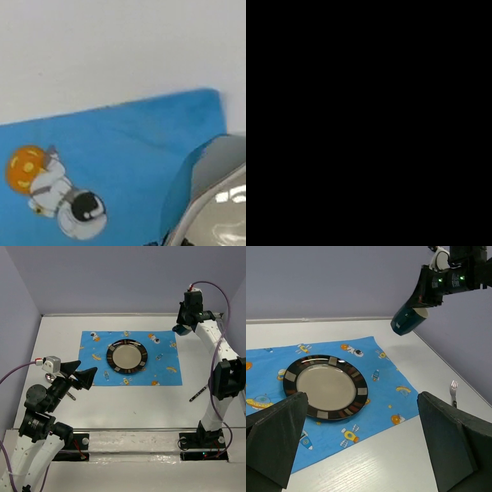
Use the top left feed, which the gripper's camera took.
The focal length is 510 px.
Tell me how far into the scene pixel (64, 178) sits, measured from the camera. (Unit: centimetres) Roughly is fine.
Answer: 37 cm
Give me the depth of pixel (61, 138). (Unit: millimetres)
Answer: 378 mm
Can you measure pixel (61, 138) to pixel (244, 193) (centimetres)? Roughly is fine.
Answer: 20 cm
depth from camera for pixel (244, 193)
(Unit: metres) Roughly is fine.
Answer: 0.20 m
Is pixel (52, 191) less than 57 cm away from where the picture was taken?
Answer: yes
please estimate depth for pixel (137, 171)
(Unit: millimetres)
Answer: 363 mm
